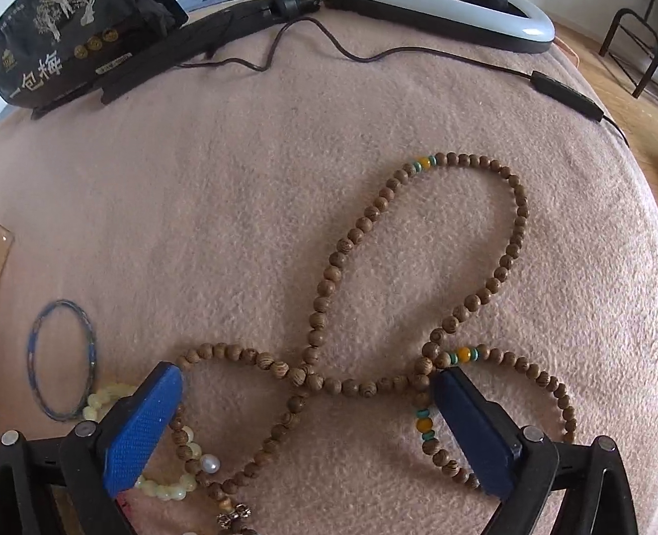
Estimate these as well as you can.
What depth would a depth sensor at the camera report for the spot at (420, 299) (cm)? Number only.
11.9
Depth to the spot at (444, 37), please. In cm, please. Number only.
18.8
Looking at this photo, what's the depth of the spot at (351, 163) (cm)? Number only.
14.5
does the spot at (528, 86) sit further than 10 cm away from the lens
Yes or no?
Yes
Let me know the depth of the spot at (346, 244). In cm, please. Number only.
12.5
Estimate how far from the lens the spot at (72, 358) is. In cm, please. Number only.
11.7
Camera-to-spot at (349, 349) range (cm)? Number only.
11.4
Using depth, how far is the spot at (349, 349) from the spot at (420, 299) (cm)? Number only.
3.4
